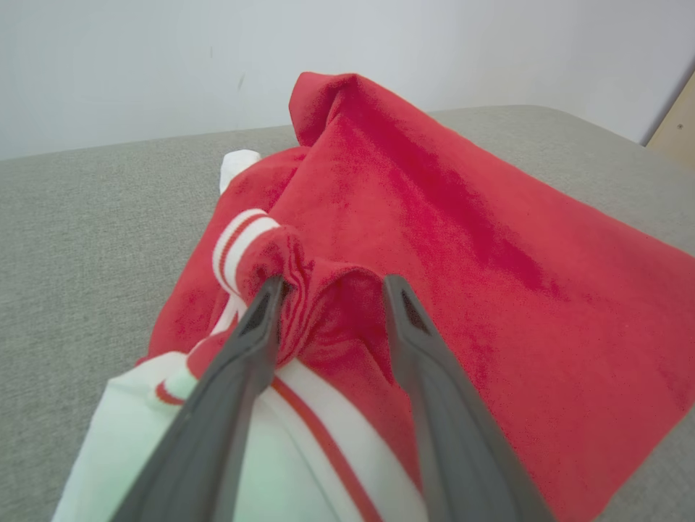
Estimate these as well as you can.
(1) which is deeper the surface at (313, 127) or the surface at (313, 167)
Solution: the surface at (313, 127)
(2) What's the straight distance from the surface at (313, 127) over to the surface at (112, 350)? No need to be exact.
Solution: 7in
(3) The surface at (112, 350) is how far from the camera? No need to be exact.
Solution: 6in
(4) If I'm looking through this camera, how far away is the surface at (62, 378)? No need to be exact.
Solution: 5in
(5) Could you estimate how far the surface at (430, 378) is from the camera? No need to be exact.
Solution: 3in
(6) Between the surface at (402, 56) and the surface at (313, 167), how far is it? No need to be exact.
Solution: 19in
